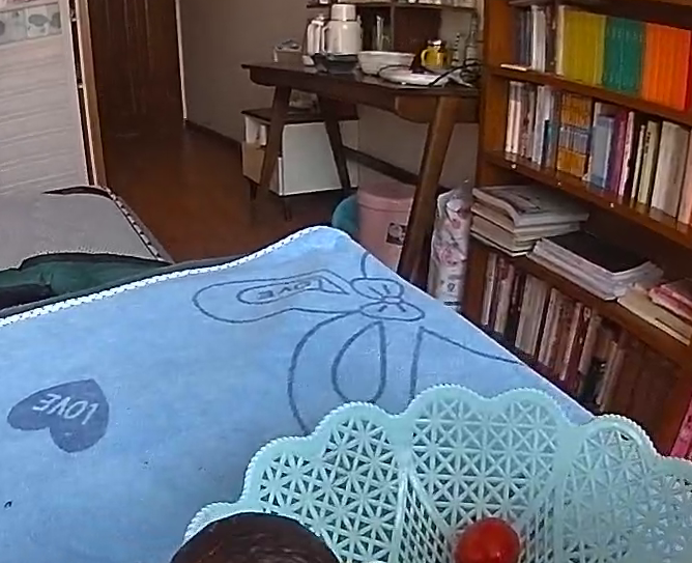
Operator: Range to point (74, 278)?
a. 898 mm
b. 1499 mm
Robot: a.
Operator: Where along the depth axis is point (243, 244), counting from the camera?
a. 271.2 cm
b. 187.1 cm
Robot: a.
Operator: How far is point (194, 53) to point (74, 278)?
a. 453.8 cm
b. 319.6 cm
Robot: a.
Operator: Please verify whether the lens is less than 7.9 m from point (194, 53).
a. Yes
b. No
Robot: a.
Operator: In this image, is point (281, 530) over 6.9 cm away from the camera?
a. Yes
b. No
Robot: a.
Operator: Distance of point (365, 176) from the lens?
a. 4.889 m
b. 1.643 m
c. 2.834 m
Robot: c.
